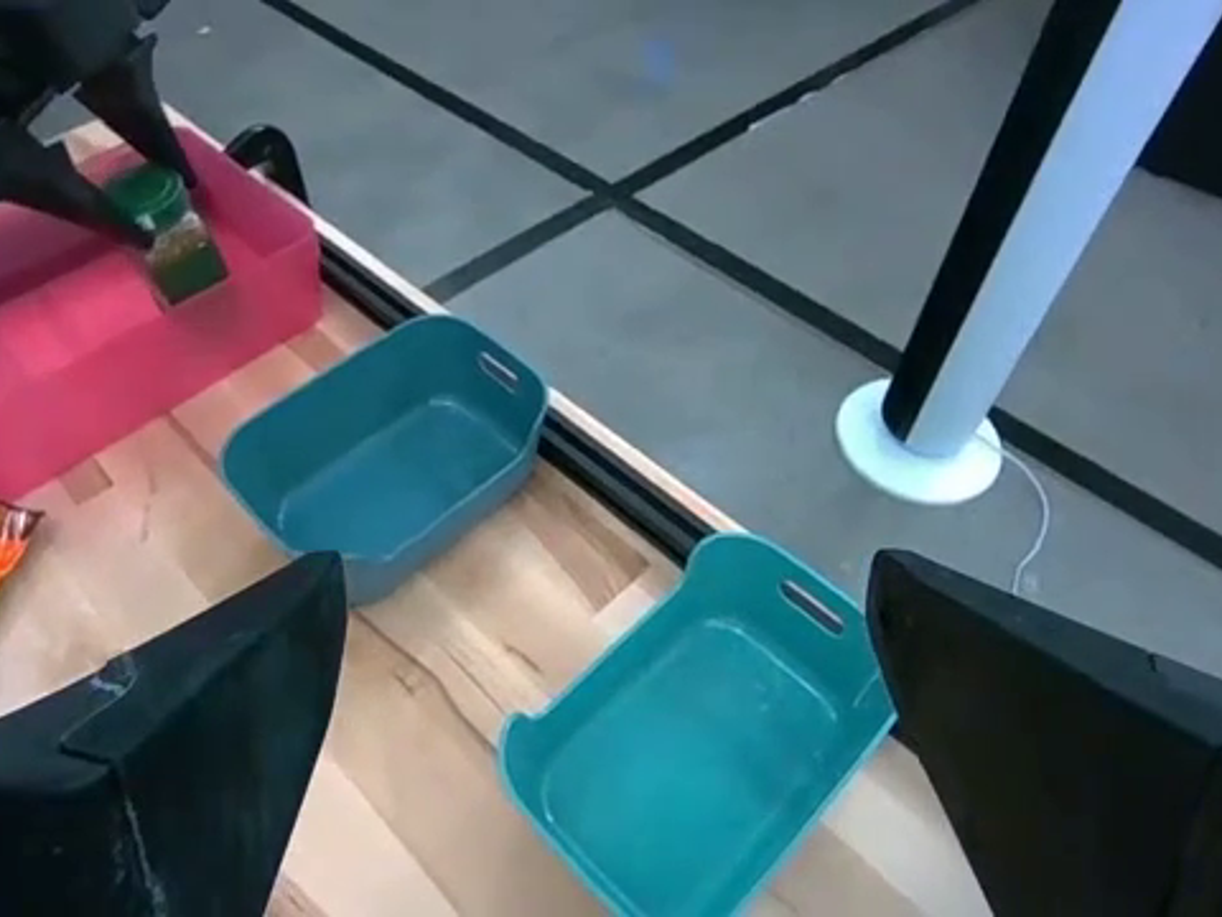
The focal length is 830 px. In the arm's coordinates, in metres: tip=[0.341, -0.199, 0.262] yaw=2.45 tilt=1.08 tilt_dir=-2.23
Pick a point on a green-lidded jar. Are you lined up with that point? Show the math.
Green-lidded jar: pixel (148, 192)
Spot straight below the gripper: below the picture
Offset right in the picture ≈ -0.239 m
Offset up in the picture ≈ 0.350 m
Picture right, in the arm's axes = (cos(yaw), sin(yaw)) = (cos(2.45), sin(2.45)) = (-0.770, 0.638)
Picture up, in the arm's axes = (-sin(yaw), cos(yaw)) = (-0.638, -0.770)
Move = offset right · picture right + offset up · picture up = -0.239 · (-0.770, 0.638) + 0.350 · (-0.638, -0.770) = (-0.039, -0.422) m
Goal = tip + move = (0.341, -0.199) + (-0.039, -0.422) = (0.302, -0.621) m
Distance to move = √((-0.039)² + (-0.422)²) = 0.424 m
Lined up (within 0.02 m)? 0.424 ≥ 0.02, so no
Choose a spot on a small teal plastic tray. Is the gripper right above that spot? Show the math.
Small teal plastic tray: pixel (686, 762)
Spot straight below the gripper: below the picture
Offset right in the picture ≈ 0.038 m
Offset up in the picture ≈ 0.080 m
Picture right, in the arm's axes = (cos(yaw), sin(yaw)) = (cos(2.45), sin(2.45)) = (-0.770, 0.638)
Picture up, in the arm's axes = (-sin(yaw), cos(yaw)) = (-0.638, -0.770)
Move = offset right · picture right + offset up · picture up = 0.038 · (-0.770, 0.638) + 0.080 · (-0.638, -0.770) = (-0.080, -0.037) m
Goal = tip + move = (0.341, -0.199) + (-0.080, -0.037) = (0.261, -0.236) m
Distance to move = √((-0.080)² + (-0.037)²) = 0.088 m
Lined up (within 0.02 m)? 0.088 ≥ 0.02, so no
